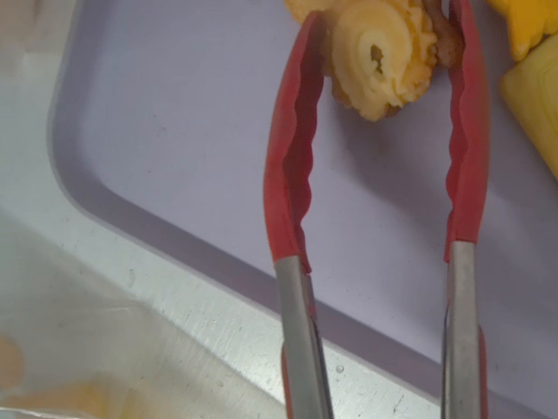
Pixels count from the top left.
1. depth of point (70, 76)
1. 9 cm
2. 20 cm
3. 14 cm
4. 6 cm
2.
2. Who's closer to the camera, point (498, 369) or point (203, 30)?
1. point (498, 369)
2. point (203, 30)
1.
3. point (323, 162) vs point (150, 141), which is further away
1. point (150, 141)
2. point (323, 162)
1.
4. How far does the camera sit from point (123, 299)?
1. 19 cm
2. 4 cm
3. 2 cm
4. 9 cm
1.
5. Depth estimate for point (143, 276), please.
1. 32 cm
2. 19 cm
2.
6. need distance point (143, 276) to point (70, 76)
1. 3 cm
2. 9 cm
3. 5 cm
2.
